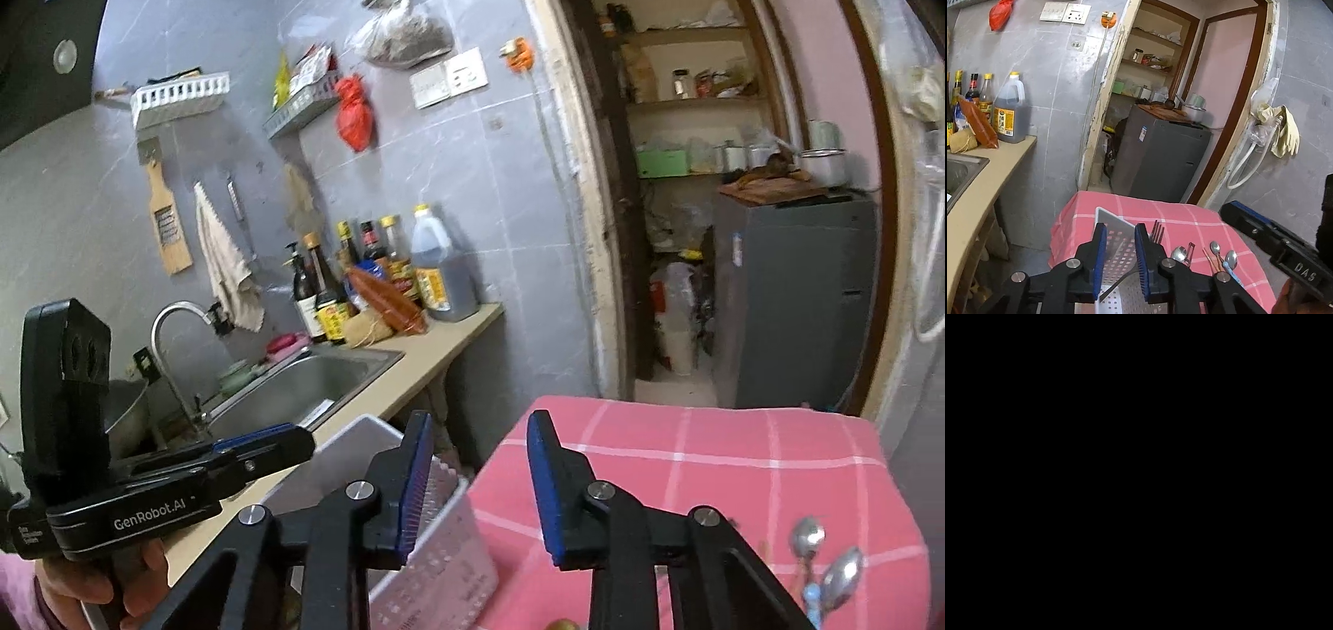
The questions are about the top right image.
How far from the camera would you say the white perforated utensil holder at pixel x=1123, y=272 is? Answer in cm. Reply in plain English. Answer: The camera is 20.3cm from the white perforated utensil holder at pixel x=1123, y=272.
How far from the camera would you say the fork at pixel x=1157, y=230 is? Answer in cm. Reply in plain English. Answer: The camera is 37.7cm from the fork at pixel x=1157, y=230.
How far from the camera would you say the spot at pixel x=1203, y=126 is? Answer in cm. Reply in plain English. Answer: The camera is 134.2cm from the spot at pixel x=1203, y=126.
